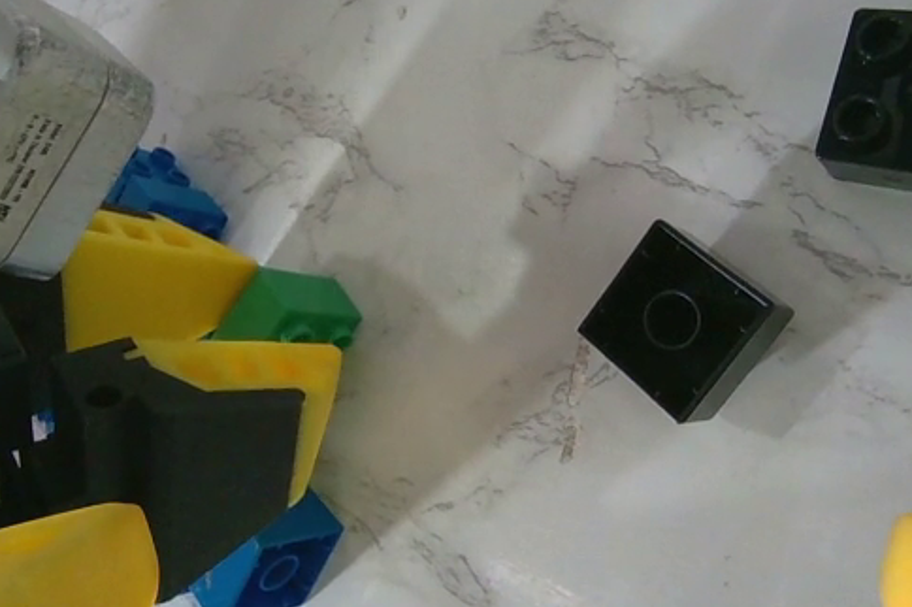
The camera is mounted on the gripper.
Seen from the camera, to align the gripper with the blue lego near (270,577), should I move the gripper right or left?
Left
Would the green lego near (294,308) have a bigger row number than the blue lego near (270,577) in an image array where row 0 is the top?
No
Poking the blue lego near (270,577) so it moves toward the image's vertical centre line: right or left side?
Left
In a Cartesian frame with y pointing up over the image, would subtracting the y of the green lego near (294,308) from the y of the blue lego near (270,577) give a positive or negative number?
Negative
